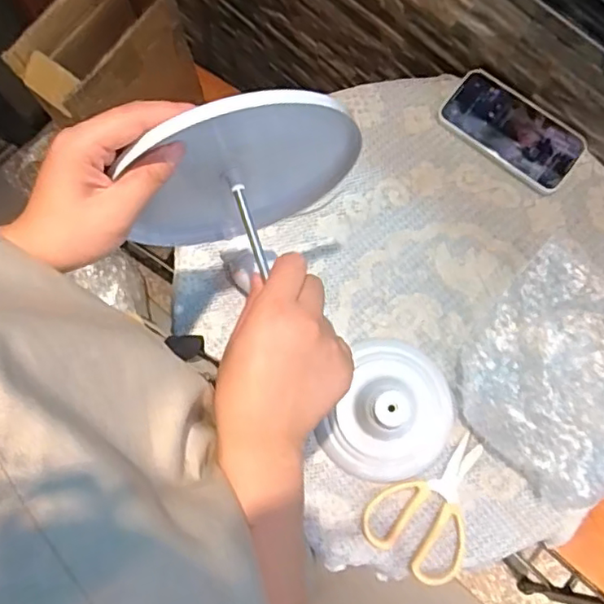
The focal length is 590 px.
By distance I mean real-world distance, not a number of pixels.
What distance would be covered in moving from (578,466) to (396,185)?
1.160ft

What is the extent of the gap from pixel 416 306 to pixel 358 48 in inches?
17.48

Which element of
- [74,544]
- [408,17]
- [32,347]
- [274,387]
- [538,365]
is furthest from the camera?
[408,17]

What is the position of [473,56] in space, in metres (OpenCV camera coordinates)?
(0.212, -0.303, 0.725)

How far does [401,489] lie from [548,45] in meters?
0.50

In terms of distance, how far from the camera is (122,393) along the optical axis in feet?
0.96

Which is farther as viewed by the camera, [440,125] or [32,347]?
[440,125]

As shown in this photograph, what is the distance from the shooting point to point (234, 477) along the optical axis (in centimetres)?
34.7

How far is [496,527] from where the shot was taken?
0.62 metres

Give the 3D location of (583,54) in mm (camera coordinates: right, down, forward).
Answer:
(292, -257, 610)

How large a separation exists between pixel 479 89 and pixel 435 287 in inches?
9.69

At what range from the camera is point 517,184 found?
0.68 m

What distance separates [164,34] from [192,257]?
39.3 centimetres

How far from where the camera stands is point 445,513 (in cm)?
61.3

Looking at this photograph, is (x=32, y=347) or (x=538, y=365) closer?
(x=32, y=347)

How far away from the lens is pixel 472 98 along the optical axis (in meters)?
0.70

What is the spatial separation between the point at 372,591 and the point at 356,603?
1.83 inches

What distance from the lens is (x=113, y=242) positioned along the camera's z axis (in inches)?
14.61

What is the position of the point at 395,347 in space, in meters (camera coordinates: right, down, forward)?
(0.100, 0.049, 0.631)

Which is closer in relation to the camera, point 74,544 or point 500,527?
point 74,544

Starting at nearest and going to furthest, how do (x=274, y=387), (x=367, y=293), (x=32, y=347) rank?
(x=32, y=347) < (x=274, y=387) < (x=367, y=293)

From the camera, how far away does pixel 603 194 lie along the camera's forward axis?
68.8 cm

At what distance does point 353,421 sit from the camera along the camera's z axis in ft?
2.00
